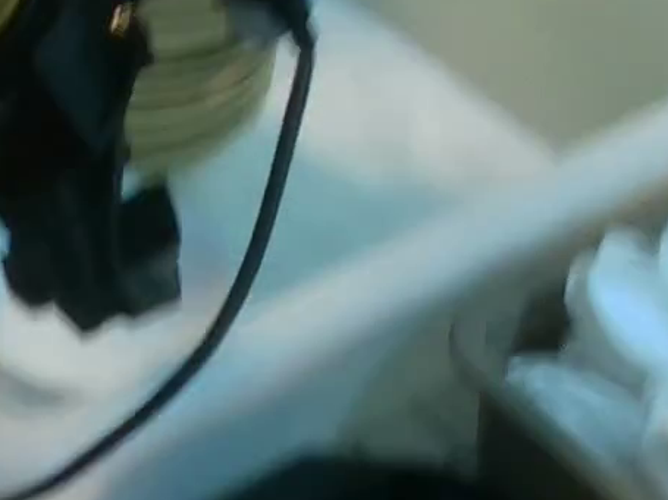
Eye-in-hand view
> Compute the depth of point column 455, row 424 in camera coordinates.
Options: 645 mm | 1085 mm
645 mm
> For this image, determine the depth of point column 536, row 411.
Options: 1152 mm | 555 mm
555 mm
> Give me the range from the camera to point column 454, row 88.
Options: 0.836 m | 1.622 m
0.836 m
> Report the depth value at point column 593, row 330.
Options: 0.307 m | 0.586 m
0.586 m
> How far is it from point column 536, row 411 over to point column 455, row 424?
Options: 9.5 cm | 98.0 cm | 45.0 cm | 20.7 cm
9.5 cm
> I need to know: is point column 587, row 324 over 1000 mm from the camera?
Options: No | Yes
No
